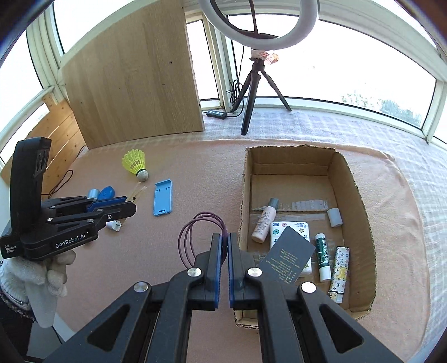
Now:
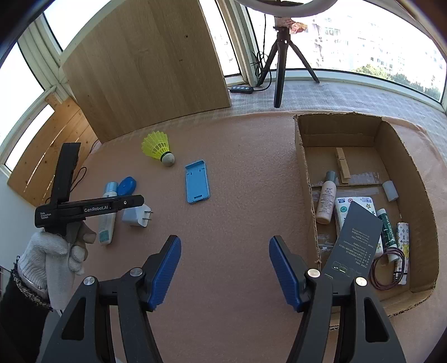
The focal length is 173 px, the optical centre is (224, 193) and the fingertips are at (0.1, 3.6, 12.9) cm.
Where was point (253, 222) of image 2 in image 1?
[202, 236]
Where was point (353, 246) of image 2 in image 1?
[279, 264]
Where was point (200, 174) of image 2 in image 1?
[166, 191]
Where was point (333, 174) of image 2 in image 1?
[275, 201]
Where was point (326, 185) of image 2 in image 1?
[266, 210]
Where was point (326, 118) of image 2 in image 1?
[277, 150]
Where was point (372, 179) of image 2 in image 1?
[317, 206]
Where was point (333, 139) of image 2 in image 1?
[284, 168]
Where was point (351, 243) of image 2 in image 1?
[278, 261]
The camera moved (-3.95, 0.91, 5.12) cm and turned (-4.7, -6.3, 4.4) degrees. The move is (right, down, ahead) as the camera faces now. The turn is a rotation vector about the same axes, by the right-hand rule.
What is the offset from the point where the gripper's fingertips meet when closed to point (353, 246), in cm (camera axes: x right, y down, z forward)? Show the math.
In image 1: (279, 264)
Lens distortion: too large to triangulate
Depth ≈ 13.2 cm
Right of the camera ≈ 13.1 cm
Down from the camera ≈ 5.4 cm
From the fingertips = (right, down, depth) − fingertips = (13.1, 5.4, 13.2) − (0.1, 3.6, 12.9) = (13.0, 1.8, 0.3) cm
Between the fingers? no
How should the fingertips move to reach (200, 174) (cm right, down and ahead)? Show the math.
In image 1: (166, 191)
Lens distortion: too large to triangulate
Depth ≈ 28.8 cm
Right of the camera = (x − centre x) × depth / focal length = (200 − 224) × 28.8 / 173 = -4.0 cm
Down from the camera = (y − centre y) × depth / focal length = (174 − 193) × 28.8 / 173 = -3.2 cm
From the fingertips = (right, down, depth) − fingertips = (-4.0, -3.2, 28.8) − (0.1, 3.6, 12.9) = (-4.1, -6.8, 15.9) cm
Between the fingers? no
